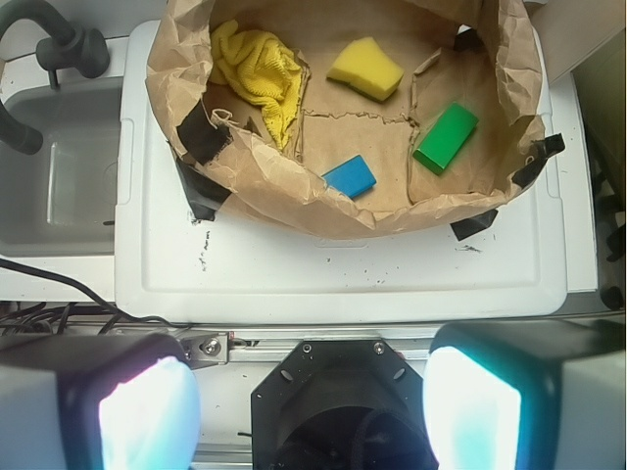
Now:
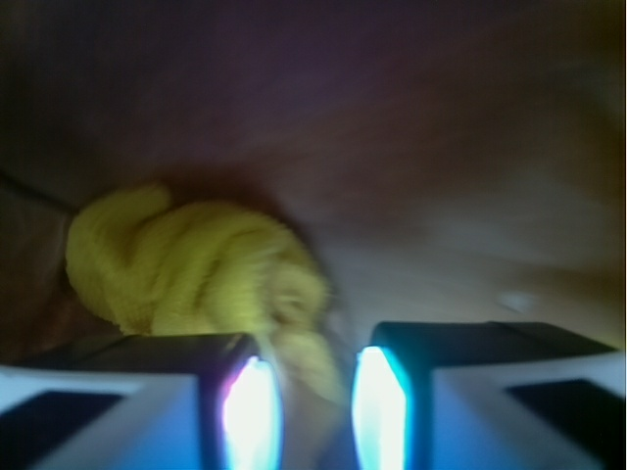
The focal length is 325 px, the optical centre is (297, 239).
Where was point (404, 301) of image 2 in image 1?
[320, 49]
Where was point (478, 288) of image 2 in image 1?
[343, 39]
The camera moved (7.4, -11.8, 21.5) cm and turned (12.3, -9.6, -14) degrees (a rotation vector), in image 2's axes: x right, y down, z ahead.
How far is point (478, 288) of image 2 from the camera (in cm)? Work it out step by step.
Match in image 1: (343, 39)
Lens distortion: too large to triangulate
Depth ≈ 10.1 cm
